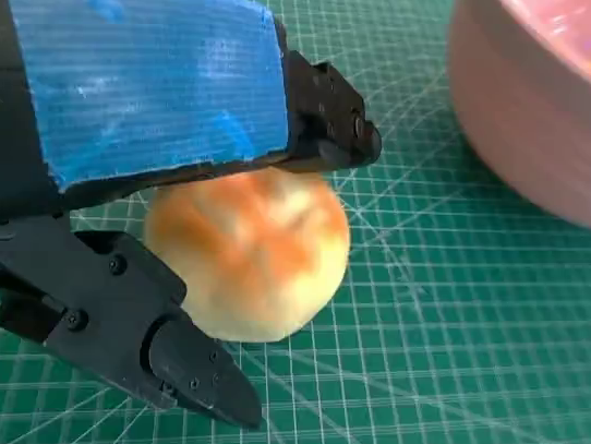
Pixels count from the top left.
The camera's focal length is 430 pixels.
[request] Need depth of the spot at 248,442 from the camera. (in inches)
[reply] 5.8
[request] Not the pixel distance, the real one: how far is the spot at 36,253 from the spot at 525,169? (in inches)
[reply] 7.4
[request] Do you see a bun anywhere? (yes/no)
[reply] Yes
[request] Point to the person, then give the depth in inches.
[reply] No person in view
